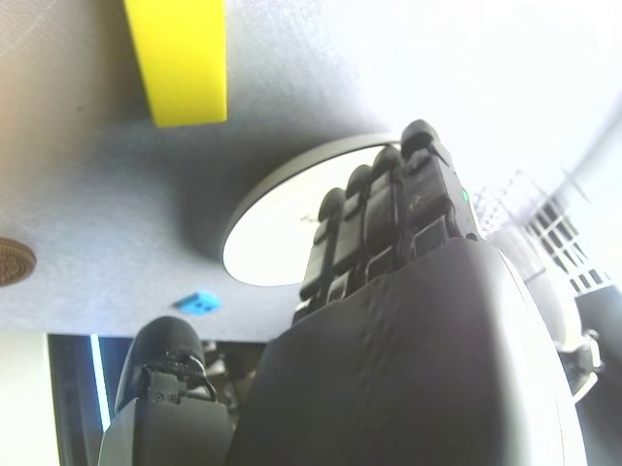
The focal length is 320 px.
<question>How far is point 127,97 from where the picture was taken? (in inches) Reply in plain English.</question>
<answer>It's about 5.0 in away.</answer>
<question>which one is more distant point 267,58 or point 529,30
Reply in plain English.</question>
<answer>Point 529,30, by depth.</answer>
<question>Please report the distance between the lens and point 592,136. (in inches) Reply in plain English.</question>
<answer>Close to 16.3 in.</answer>
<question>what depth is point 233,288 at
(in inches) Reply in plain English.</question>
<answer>13.5 in.</answer>
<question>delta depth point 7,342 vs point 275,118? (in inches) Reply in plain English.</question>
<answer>9.4 in.</answer>
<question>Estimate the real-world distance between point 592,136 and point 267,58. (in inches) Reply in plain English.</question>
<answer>Roughly 18.2 in.</answer>
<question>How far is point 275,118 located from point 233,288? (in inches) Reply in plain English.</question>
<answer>About 8.6 in, straight-line.</answer>
